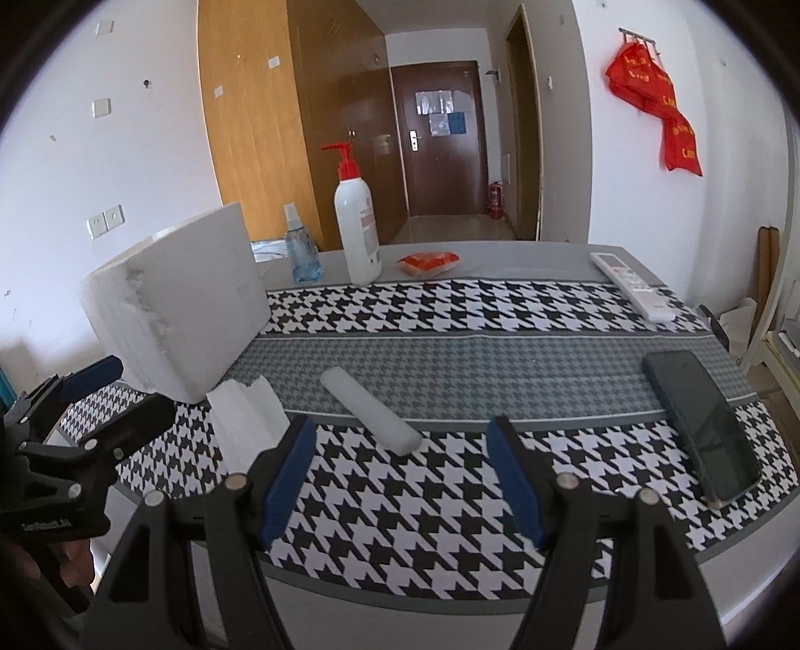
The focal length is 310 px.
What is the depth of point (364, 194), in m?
0.364
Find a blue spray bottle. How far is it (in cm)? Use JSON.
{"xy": [303, 250], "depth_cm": 43.6}
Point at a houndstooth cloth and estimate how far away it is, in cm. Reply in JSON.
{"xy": [450, 500], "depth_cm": 16.6}
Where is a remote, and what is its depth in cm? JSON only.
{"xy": [633, 285], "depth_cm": 30.6}
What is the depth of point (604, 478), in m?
0.153
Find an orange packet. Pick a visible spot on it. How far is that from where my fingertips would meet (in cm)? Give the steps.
Where the fingertips would meet: at (403, 424), depth ≈ 12.9 cm
Orange packet: at (428, 263), depth ≈ 40.4 cm
Forward = object depth − fingertip depth = 40.4 − 12.9 = 27.5 cm
Right of the fingertips ≈ 3.6 cm
Down from the fingertips ≈ -14.0 cm
Distance = √(forward² + right² + down²) = √(27.5² + 3.6² + (-14.0)²) = 31.1 cm
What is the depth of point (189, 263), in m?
0.234
